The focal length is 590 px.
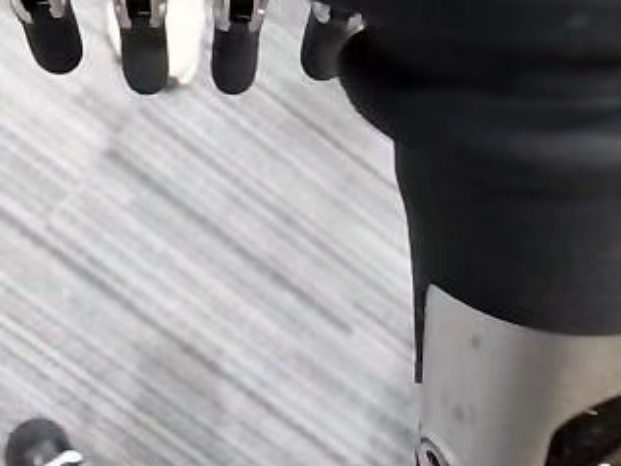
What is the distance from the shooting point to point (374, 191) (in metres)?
0.82

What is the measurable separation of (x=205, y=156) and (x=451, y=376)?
0.66 m

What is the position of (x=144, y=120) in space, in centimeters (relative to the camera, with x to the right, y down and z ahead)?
(-20.2, -13.7, 70.1)

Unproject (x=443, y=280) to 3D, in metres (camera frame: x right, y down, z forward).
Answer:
(0.016, 0.006, 0.079)

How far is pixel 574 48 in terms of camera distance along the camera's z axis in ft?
0.18

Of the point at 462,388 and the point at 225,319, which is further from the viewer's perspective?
the point at 225,319

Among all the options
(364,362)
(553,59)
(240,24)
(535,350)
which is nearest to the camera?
(553,59)

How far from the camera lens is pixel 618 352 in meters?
0.08

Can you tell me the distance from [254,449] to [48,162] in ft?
1.26

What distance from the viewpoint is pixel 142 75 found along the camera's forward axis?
0.598 feet

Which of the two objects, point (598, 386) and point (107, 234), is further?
point (107, 234)

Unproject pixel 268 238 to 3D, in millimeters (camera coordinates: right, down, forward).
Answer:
(-53, 7, 725)

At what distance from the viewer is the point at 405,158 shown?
7.3 centimetres

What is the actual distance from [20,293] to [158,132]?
0.26 m

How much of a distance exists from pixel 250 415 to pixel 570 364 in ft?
1.96

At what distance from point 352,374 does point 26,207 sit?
41.4cm

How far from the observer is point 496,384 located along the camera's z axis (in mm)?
83

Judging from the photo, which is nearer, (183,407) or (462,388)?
(462,388)

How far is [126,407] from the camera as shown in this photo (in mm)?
581

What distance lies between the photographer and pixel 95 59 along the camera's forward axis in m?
0.70

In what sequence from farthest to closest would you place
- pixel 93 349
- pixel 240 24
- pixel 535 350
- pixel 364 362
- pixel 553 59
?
1. pixel 364 362
2. pixel 93 349
3. pixel 240 24
4. pixel 535 350
5. pixel 553 59

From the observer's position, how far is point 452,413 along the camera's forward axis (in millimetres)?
91

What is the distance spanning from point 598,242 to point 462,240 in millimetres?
13
